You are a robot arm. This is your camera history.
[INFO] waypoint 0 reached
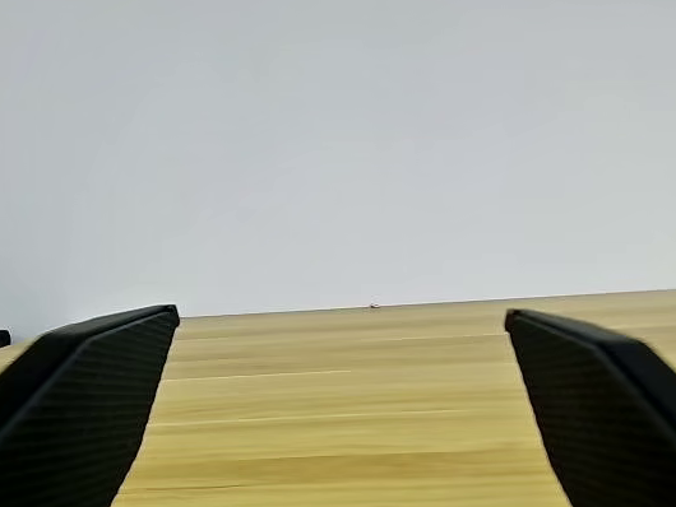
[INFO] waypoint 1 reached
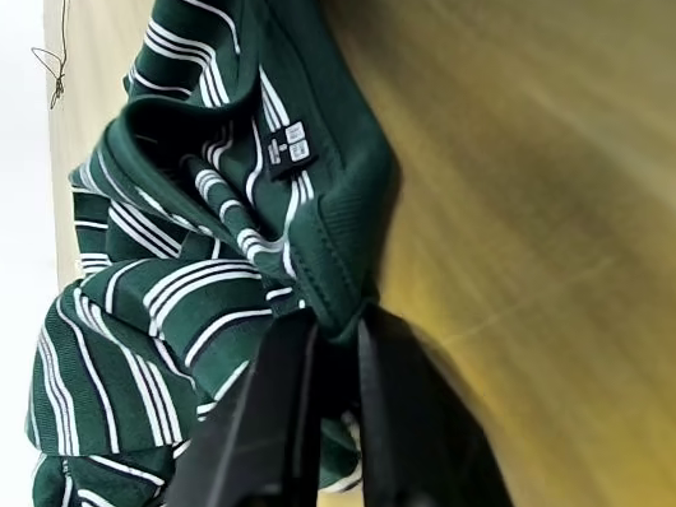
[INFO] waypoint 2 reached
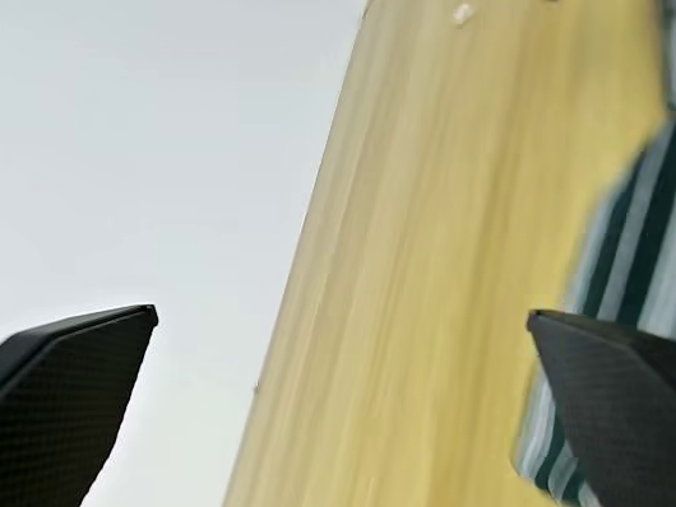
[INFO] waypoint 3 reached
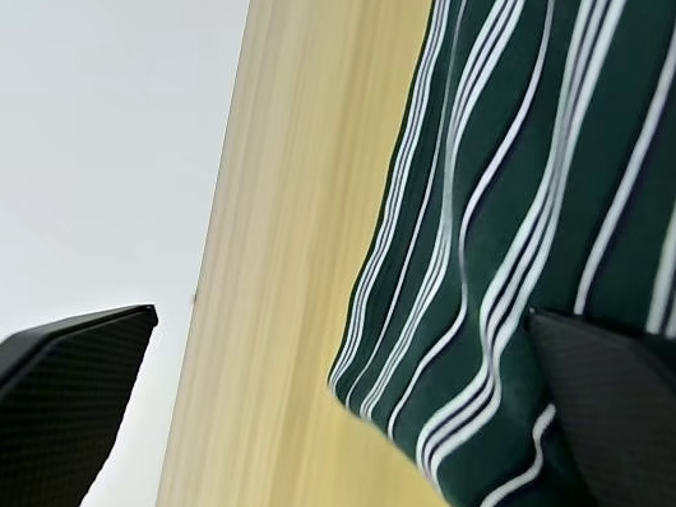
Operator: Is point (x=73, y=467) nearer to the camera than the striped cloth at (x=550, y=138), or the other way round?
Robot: point (x=73, y=467)
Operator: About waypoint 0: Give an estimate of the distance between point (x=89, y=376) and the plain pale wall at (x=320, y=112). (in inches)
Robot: roughly 25.8 inches
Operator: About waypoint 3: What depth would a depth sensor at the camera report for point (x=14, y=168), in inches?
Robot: roughly 19.2 inches
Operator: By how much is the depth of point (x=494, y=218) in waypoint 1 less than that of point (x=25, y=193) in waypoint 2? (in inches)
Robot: 17.5 inches
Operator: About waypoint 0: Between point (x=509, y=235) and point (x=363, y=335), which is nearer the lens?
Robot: point (x=363, y=335)
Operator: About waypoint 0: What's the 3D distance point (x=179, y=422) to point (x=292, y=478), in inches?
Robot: roughly 5.6 inches
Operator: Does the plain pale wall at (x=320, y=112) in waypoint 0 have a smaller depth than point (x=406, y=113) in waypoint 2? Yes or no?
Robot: no
